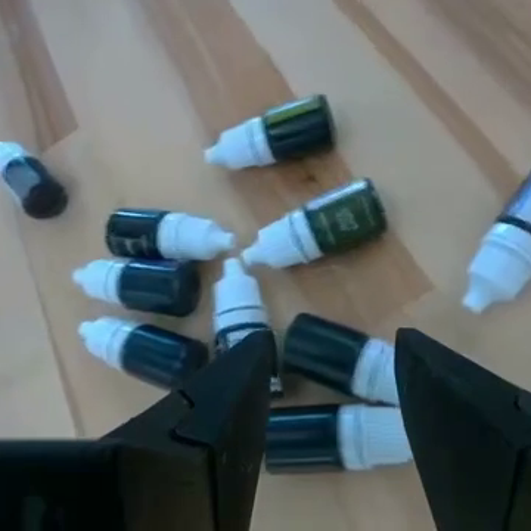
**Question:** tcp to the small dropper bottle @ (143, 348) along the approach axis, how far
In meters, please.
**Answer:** 0.040

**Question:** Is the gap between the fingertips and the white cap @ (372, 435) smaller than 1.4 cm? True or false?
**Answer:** false

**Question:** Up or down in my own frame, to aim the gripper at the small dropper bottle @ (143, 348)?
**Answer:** down

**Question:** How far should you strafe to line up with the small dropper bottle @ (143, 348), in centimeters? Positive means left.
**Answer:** 5.8

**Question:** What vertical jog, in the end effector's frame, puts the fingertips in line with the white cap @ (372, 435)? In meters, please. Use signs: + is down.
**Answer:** 0.030

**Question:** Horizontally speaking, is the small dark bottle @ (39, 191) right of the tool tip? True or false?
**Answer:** false

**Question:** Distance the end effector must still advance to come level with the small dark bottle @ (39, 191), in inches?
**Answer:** 3.8

